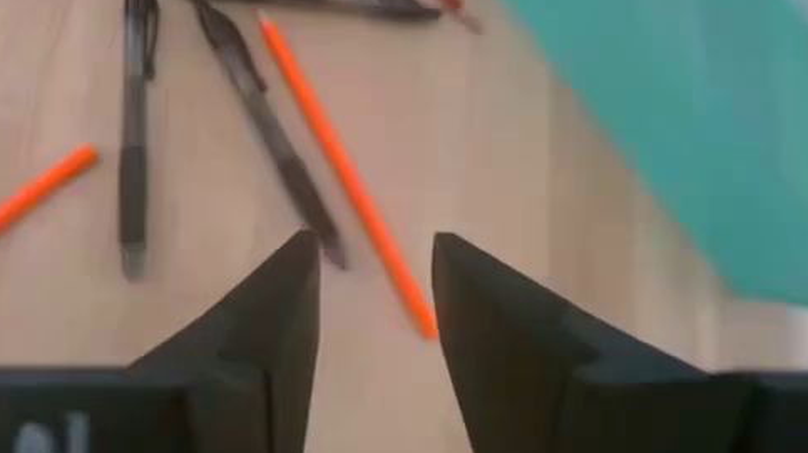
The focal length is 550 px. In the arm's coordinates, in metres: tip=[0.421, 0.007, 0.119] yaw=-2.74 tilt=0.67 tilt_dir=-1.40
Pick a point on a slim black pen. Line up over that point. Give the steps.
Slim black pen: pixel (139, 2)
Going straight down, the gripper lands at: (301, 302)
Gap right in the picture ≈ -0.078 m
Gap up in the picture ≈ 0.131 m
Picture right, in the arm's axes = (cos(yaw), sin(yaw)) = (cos(-2.74), sin(-2.74)) = (-0.920, -0.391)
Picture up, in the arm's axes = (-sin(yaw), cos(yaw)) = (0.391, -0.920)
Move = gap right × picture right + gap up × picture up = -0.078 × (-0.920, -0.391) + 0.131 × (0.391, -0.920) = (0.123, -0.090) m
Goal = tip + move = (0.421, 0.007) + (0.123, -0.090) = (0.544, -0.083) m
Distance to move = √(0.123² + (-0.090)²) = 0.152 m
Lined up to begin with (within 0.02 m)? 0.152 ≥ 0.02, so no
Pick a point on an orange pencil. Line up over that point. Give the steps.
Orange pencil: pixel (318, 119)
Going straight down, the gripper lands at: (301, 302)
Gap right in the picture ≈ 0.005 m
Gap up in the picture ≈ 0.081 m
Picture right, in the arm's axes = (cos(yaw), sin(yaw)) = (cos(-2.74), sin(-2.74)) = (-0.920, -0.391)
Picture up, in the arm's axes = (-sin(yaw), cos(yaw)) = (0.391, -0.920)
Move = gap right × picture right + gap up × picture up = 0.005 × (-0.920, -0.391) + 0.081 × (0.391, -0.920) = (0.027, -0.076) m
Goal = tip + move = (0.421, 0.007) + (0.027, -0.076) = (0.448, -0.069) m
Distance to move = √(0.027² + (-0.076)²) = 0.081 m
Lined up to begin with (within 0.02 m)? 0.081 ≥ 0.02, so no
